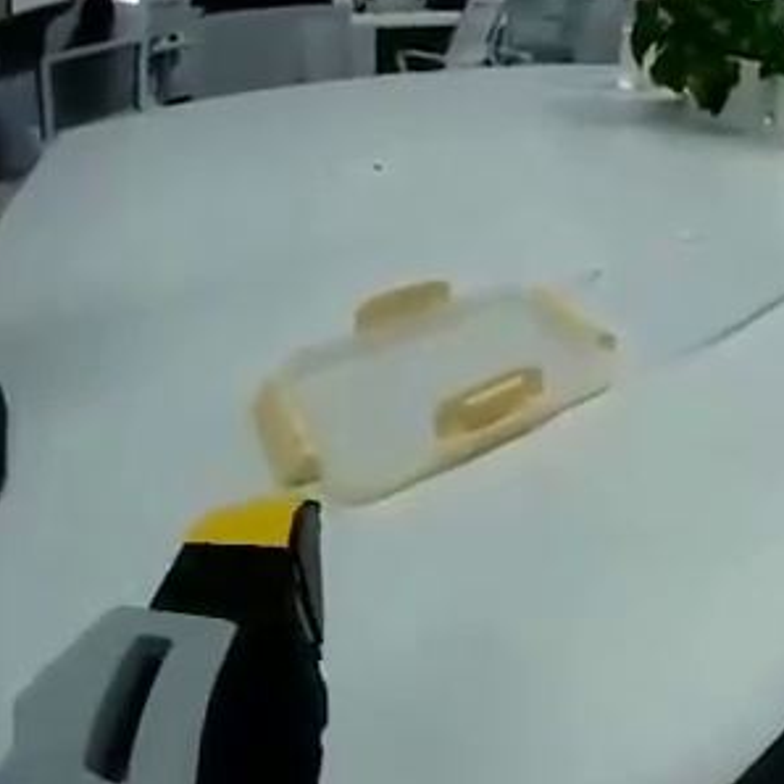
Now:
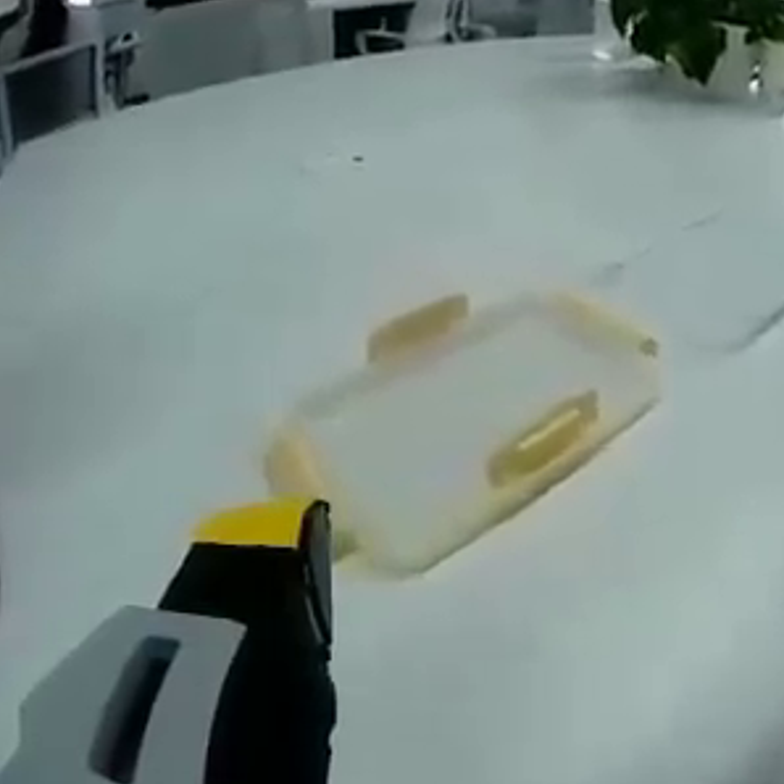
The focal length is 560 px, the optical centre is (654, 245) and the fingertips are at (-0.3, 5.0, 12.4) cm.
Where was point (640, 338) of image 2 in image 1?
[599, 332]
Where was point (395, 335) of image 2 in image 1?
[380, 310]
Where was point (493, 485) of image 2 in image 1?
[440, 433]
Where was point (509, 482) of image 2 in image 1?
[456, 433]
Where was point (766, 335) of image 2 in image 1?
[729, 339]
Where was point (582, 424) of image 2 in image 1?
[527, 392]
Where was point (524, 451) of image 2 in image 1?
[470, 406]
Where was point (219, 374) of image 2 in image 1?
[225, 335]
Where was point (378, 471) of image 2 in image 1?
[350, 420]
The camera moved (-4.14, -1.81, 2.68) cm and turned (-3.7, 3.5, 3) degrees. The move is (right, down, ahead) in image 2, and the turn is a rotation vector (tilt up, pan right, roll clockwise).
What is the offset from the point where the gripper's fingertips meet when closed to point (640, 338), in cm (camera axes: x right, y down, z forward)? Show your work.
Same point in image 1: (599, 332)
Lens distortion: small
Corrected for the turn = (599, 332) rotated by (3.7, -3.5, -3) degrees = (569, 299)
Disparity in x = 569 − 640 = -71 px
Pixels from centre = 569 − 654 = -85 px
Depth = (focal length × move right − pixels from centre × move ahead) / disparity = (560 × (-4.14) − (-85) × 2.68) / (-71) = (-2318.4 − (-227.8)) / (-71) = -2090.6 / (-71) = 29.4 cm
Right of the camera = (x − centre x) × depth / focal length = (640 − 654) × 29.4 / 560 = -0.7 cm
Down from the camera = (y − centre y) × depth / focal length = (338 − 245) × 29.4 / 560 = 4.9 cm
Offset = (right, down, depth) − fingertips = (-0.7, 4.9, 29.4) − (-0.3, 5.0, 12.4) = (-0.4, -0.1, 17.0) cm
Between the fingers? no
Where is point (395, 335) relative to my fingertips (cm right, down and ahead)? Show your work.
Same point in image 1: (380, 310)
Lens distortion: too large to triangulate
Depth ≈ 24.8 cm
Right of the camera ≈ -12.5 cm
Down from the camera ≈ 4.4 cm
Offset = (right, down, depth) − fingertips = (-12.5, 4.4, 24.8) − (-0.3, 5.0, 12.4) = (-12.2, -0.6, 12.4) cm
Between the fingers? no
